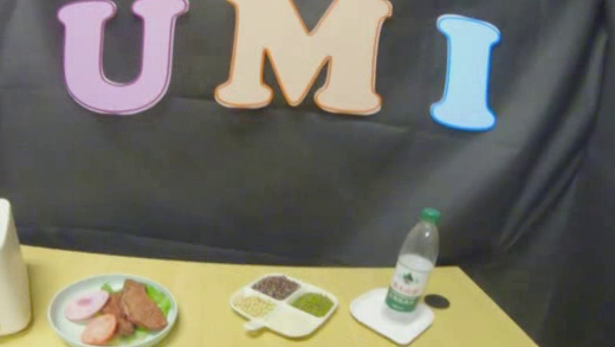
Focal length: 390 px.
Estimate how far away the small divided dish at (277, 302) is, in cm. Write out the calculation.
Physical span ≈ 17.7 cm
Edges: (232, 295), (332, 314)
Span in pixels = √((332 - 232)² + (314 - 295)²) = 102 px
Distance = focal length · physical span / span in pixels = 390 · 17.7 / 102 = 67.7 cm
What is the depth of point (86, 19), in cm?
70.2
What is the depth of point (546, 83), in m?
0.792
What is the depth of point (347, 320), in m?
0.651
